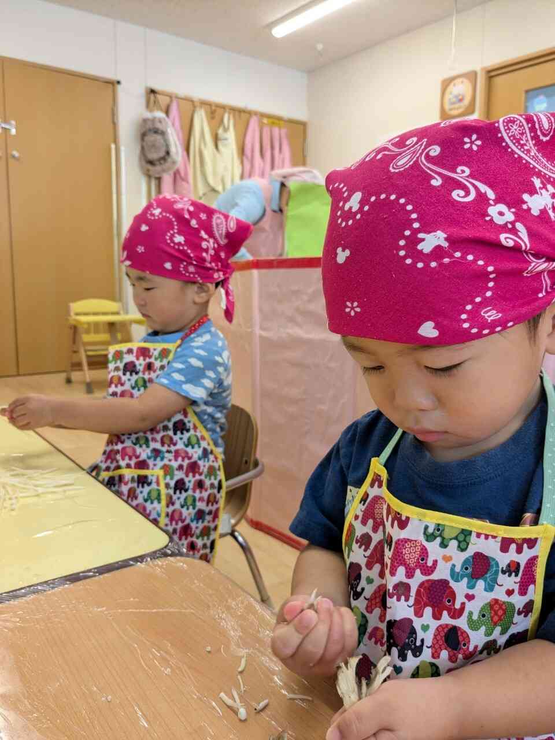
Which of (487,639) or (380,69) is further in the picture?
(380,69)

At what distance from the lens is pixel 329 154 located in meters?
6.35

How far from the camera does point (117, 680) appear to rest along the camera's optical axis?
0.57 meters

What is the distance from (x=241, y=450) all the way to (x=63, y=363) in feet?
13.7

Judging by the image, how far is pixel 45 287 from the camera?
5.23 m

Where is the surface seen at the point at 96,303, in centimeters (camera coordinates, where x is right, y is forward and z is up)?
(-156, 523, 58)

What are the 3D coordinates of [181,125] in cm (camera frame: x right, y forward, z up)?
(-89, 565, 228)

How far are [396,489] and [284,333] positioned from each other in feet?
5.34

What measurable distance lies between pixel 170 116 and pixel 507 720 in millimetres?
5781

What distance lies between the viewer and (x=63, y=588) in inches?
28.0

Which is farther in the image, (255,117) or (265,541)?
(255,117)

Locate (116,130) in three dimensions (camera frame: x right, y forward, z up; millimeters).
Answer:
(-1415, 5332, 2106)

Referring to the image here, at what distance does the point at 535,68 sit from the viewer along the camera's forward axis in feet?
14.9

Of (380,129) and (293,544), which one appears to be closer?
(293,544)

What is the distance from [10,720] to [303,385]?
5.88 ft

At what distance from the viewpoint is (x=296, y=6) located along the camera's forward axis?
4949 millimetres

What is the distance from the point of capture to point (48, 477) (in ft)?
3.61

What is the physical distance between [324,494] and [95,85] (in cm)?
535

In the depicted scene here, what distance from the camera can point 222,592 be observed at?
2.36ft

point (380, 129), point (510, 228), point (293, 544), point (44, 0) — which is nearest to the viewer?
point (510, 228)

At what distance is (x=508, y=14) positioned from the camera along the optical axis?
4629 mm

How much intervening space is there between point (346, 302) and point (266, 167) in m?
5.97

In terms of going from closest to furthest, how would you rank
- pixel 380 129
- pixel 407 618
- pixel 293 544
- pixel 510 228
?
pixel 510 228
pixel 407 618
pixel 293 544
pixel 380 129
